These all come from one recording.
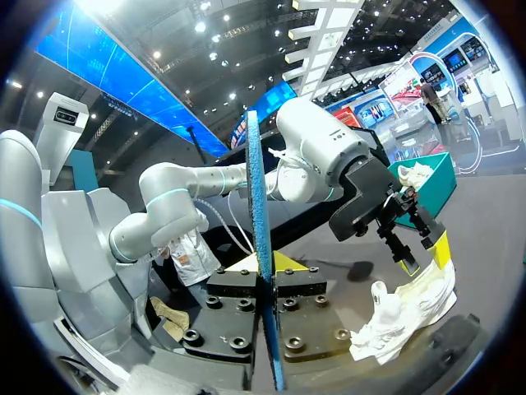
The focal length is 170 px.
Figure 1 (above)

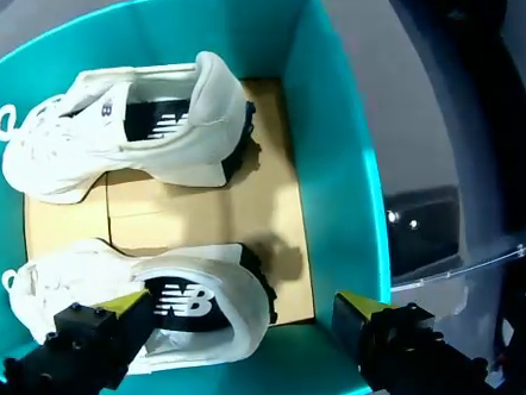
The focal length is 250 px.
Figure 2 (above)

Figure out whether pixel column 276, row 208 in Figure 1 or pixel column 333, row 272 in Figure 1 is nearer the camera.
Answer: pixel column 333, row 272 in Figure 1
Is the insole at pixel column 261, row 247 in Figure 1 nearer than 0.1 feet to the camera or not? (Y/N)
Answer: N
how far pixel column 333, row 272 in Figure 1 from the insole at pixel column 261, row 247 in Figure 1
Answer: 2 feet
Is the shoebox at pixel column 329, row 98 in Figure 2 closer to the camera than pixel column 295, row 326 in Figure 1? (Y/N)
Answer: N
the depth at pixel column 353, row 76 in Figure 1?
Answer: 21 feet
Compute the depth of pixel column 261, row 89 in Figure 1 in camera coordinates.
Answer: 22 feet
